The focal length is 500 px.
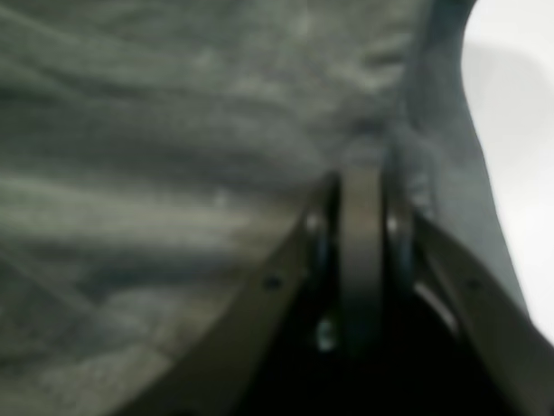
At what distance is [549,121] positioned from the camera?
6.63 inches

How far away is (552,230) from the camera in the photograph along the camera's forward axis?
155 millimetres

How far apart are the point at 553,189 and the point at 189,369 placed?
145 mm

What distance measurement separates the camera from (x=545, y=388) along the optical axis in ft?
0.179

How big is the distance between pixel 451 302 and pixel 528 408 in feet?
0.078

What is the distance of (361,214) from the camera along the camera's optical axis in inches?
3.81

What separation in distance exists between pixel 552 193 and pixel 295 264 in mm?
116

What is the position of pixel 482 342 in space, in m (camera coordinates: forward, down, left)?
(0.064, 0.019, -0.028)

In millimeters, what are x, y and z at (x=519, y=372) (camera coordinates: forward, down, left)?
(58, 21, -31)

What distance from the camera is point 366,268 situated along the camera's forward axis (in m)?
0.092

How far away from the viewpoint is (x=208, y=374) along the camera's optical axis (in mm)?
65

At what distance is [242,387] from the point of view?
0.061m

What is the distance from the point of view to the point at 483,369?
60 millimetres

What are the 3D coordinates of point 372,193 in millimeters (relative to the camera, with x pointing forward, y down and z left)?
(101, -3, -20)

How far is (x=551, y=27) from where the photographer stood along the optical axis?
181 millimetres
